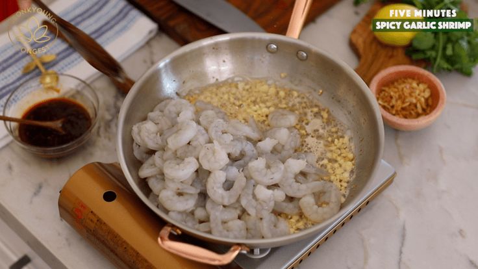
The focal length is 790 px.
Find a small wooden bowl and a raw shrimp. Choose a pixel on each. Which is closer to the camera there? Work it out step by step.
Small wooden bowl: pixel (419, 76), depth ≈ 102.6 cm
Raw shrimp: pixel (295, 185), depth ≈ 88.0 cm
Depths: 88.0 < 102.6
Answer: raw shrimp
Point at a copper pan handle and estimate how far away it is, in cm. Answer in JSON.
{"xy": [196, 249], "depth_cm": 79.7}
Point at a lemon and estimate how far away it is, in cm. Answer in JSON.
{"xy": [395, 35], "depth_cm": 106.6}
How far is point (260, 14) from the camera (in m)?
1.12
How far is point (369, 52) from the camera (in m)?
1.08
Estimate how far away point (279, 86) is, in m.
1.02
